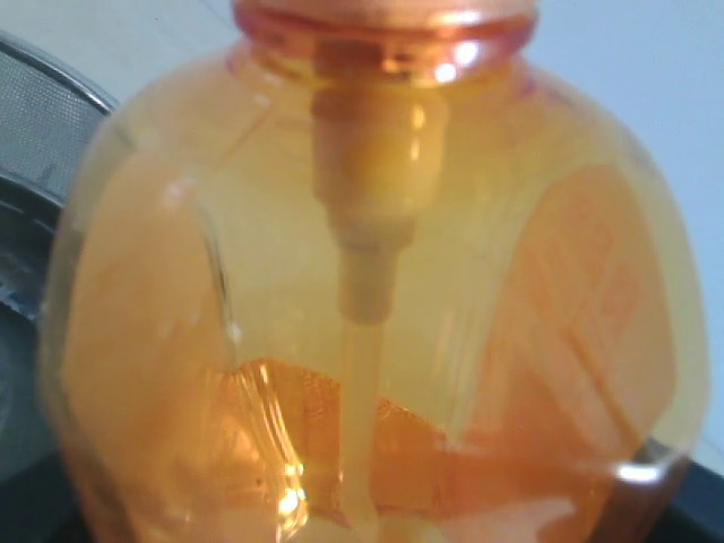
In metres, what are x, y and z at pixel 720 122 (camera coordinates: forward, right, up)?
(0.296, 0.189, 0.066)

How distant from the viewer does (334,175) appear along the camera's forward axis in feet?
1.019

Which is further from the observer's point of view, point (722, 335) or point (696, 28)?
point (722, 335)

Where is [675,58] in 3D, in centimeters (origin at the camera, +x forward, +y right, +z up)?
(28.8, 16.1, 9.7)

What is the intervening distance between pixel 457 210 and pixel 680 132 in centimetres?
12.7

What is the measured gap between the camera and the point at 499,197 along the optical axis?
314 millimetres

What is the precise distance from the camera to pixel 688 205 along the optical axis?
323 millimetres

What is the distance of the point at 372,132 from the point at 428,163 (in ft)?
0.119

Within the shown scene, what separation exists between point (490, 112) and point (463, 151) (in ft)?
0.092

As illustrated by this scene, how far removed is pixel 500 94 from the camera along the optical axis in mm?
322

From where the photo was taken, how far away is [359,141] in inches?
12.47

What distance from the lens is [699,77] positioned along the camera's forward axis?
0.947 ft

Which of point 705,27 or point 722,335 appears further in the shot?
point 722,335

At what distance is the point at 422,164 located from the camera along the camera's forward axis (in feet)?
1.038

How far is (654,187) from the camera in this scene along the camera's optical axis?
31.8cm

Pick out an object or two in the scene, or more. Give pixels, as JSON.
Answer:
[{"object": "translucent bottle", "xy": [362, 284]}]

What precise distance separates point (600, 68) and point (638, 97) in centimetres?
2.6
